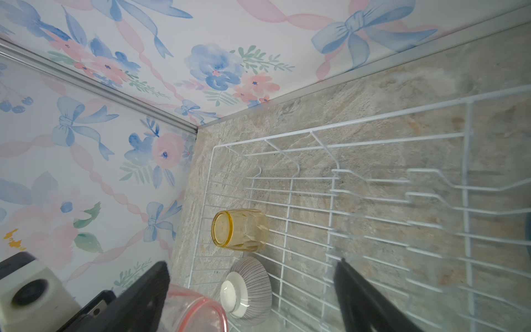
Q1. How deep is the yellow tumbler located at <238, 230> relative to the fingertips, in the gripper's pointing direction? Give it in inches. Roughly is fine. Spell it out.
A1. eight inches

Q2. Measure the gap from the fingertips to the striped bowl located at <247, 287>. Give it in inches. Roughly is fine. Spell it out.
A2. eleven inches

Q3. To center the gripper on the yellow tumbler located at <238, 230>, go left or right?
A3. left

